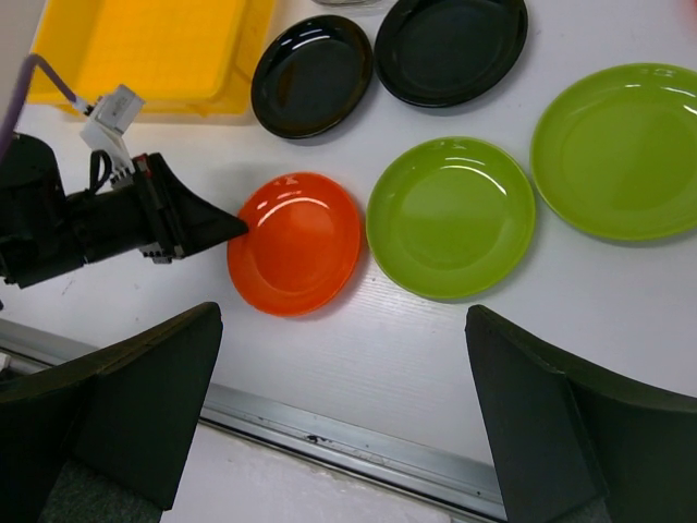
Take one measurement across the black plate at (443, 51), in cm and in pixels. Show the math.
True size ≈ 14.4 cm
Edge pixels: (376, 53), (520, 53)
Size in the image = 520 - 376 = 144 px
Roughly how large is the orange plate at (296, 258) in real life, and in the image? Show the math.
True size ≈ 14.9 cm
Edge pixels: (271, 313), (320, 175)
Size in the image = sqrt((320 - 271)^2 + (313 - 175)^2) = 146 px
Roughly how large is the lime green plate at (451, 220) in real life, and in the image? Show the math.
True size ≈ 15.0 cm
Edge pixels: (367, 218), (534, 218)
Size in the image = 534 - 367 = 167 px
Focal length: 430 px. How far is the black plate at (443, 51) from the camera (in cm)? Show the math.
Depth = focal length * true size / size in the image = 430 * 14.4 / 144 = 43.0 cm
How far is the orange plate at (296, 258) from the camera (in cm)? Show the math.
Depth = focal length * true size / size in the image = 430 * 14.9 / 146 = 43.9 cm
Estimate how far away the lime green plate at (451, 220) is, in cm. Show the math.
Depth = focal length * true size / size in the image = 430 * 15.0 / 167 = 38.6 cm
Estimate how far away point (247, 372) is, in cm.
44.4
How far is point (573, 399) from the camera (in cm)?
7.5
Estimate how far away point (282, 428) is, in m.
0.425
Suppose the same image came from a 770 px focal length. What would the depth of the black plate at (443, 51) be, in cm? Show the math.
Depth = focal length * true size / size in the image = 770 * 14.4 / 144 = 77.0 cm
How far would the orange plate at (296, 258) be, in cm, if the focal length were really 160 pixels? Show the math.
Depth = focal length * true size / size in the image = 160 * 14.9 / 146 = 16.3 cm
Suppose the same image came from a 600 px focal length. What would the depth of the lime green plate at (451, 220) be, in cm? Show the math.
Depth = focal length * true size / size in the image = 600 * 15.0 / 167 = 53.9 cm
